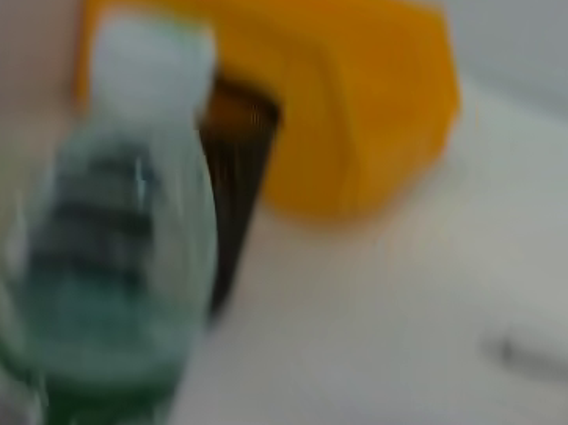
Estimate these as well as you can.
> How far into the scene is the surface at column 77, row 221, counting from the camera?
25.2 centimeters
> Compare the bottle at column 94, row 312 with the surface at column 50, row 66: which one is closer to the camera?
the bottle at column 94, row 312
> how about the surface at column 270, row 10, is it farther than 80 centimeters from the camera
no
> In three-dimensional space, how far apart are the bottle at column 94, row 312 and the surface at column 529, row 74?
70.3 centimeters
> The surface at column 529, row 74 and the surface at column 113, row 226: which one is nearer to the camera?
the surface at column 113, row 226
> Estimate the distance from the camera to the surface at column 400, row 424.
41.1 centimeters
